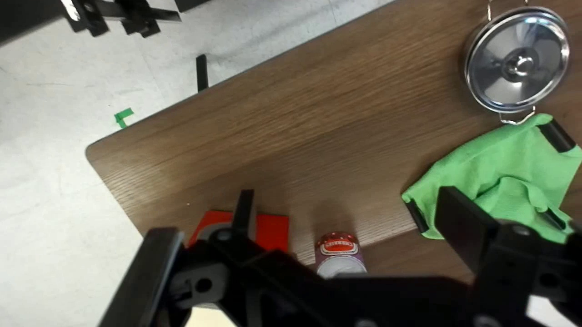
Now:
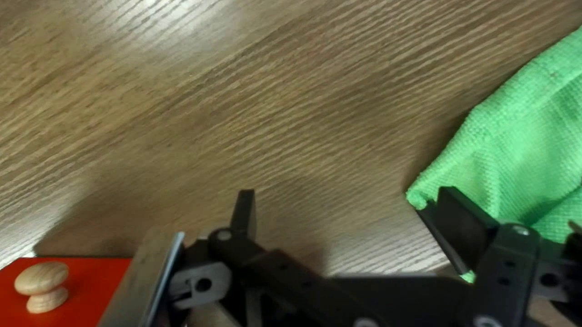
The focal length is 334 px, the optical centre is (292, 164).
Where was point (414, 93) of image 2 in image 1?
[410, 151]
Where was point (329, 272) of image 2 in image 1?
[358, 229]
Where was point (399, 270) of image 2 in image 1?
[393, 231]
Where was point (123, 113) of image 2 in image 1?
[273, 146]
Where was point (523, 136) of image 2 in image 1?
[456, 175]
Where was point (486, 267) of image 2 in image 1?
on the gripper
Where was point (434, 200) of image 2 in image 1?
[415, 199]
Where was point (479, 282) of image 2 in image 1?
on the gripper
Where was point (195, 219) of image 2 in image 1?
[297, 198]
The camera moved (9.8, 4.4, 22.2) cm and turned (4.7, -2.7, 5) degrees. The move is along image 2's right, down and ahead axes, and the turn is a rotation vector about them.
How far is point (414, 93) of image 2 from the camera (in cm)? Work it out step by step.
In image 1: (410, 151)
Lens distortion: small
With the camera's turn undone = (410, 151) rotated by (-4.7, 2.7, -5) degrees = (427, 167)
Disparity in y = 167 - 93 = 74 px
Pixels from centre = 167 - 164 = 3 px
Depth = (focal length * move down - pixels from centre * move ahead) / disparity = (334 * 4.4 - 3 * 22.2) / 74 = (1469.6 - 66.6) / 74 = 1403 / 74 = 19.0 cm
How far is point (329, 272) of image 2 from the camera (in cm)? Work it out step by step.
In image 1: (358, 229)
Lens distortion: small
With the camera's turn undone = (358, 229) rotated by (-4.7, 2.7, -5) degrees = (383, 252)
Disparity in x = 383 - 329 = 54 px
Pixels from centre = 383 - 292 = 91 px
Depth = (focal length * move right - pixels from centre * move ahead) / disparity = (334 * 9.8 - 91 * 22.2) / 54 = (3273.2 - 2020.2) / 54 = 1253 / 54 = 23.2 cm
